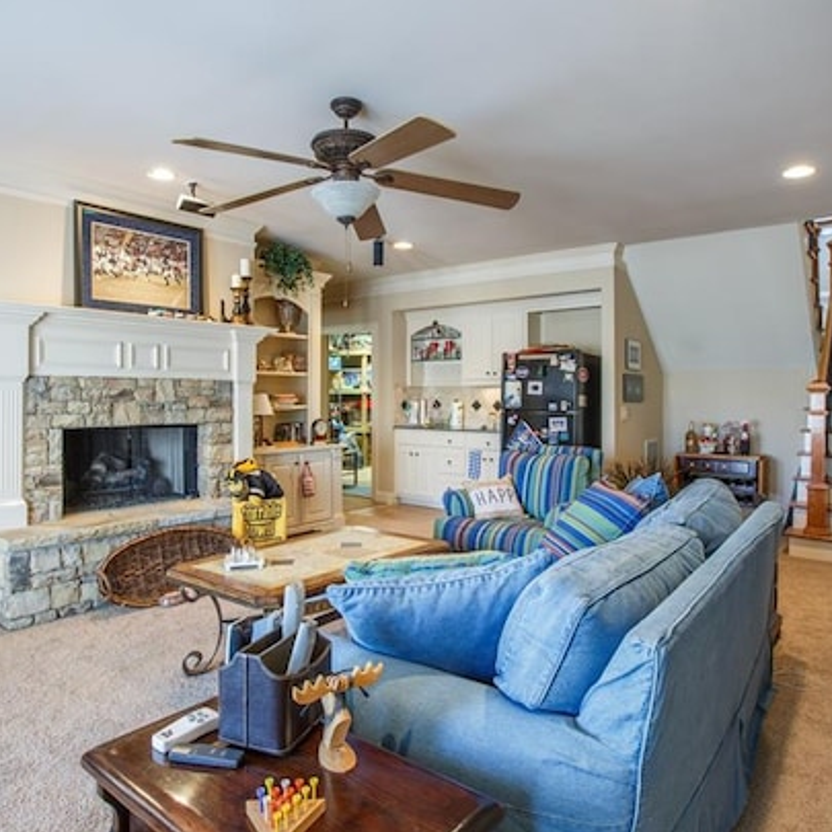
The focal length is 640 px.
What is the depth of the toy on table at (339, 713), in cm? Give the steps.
Edges: (341, 671), (340, 774)
Real span across the view ≈ 18.7 cm
Apparent span = √((341 - 340)² + (774 - 671)²) = 103 px
Depth = focal length · real span / apparent span = 640 · 18.7 / 103 = 116.2 cm
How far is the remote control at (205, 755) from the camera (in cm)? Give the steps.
Edges: (165, 753), (244, 759)
Real span across the view ≈ 14.3 cm
Apparent span = √((244 - 165)² + (759 - 753)²) = 79 px
Depth = focal length · real span / apparent span = 640 · 14.3 / 79 = 115.8 cm
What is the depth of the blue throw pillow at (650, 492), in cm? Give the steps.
Edges: (626, 492), (661, 473)
Real span across the view ≈ 18.4 cm
Apparent span = √((661 - 626)² + (492 - 473)²) = 40 px
Depth = focal length · real span / apparent span = 640 · 18.4 / 40 = 294.4 cm
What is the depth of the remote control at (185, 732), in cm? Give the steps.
Edges: (151, 747), (218, 712)
Real span across the view ≈ 14.9 cm
Apparent span = √((218 - 151)² + (747 - 712)²) = 76 px
Depth = focal length · real span / apparent span = 640 · 14.9 / 76 = 125.5 cm
